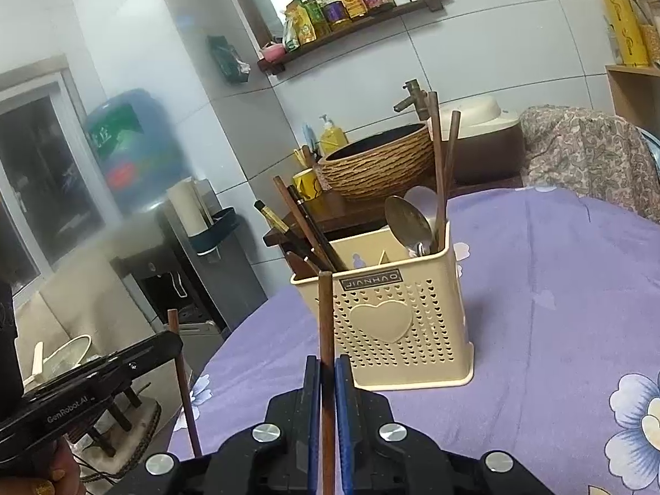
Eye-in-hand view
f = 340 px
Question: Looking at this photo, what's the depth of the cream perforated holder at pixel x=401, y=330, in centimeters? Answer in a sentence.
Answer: From the viewpoint of this photo, the cream perforated holder at pixel x=401, y=330 is 30.0 centimeters away.

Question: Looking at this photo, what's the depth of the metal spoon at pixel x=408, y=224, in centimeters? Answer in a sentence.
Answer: From the viewpoint of this photo, the metal spoon at pixel x=408, y=224 is 28.9 centimeters away.

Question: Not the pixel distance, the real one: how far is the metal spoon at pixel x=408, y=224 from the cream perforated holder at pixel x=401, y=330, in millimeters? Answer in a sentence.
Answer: The actual distance between the metal spoon at pixel x=408, y=224 and the cream perforated holder at pixel x=401, y=330 is close to 94 millimeters.

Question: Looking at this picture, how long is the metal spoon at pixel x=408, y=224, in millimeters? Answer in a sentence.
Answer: Physically, the metal spoon at pixel x=408, y=224 is about 56 millimeters in length.

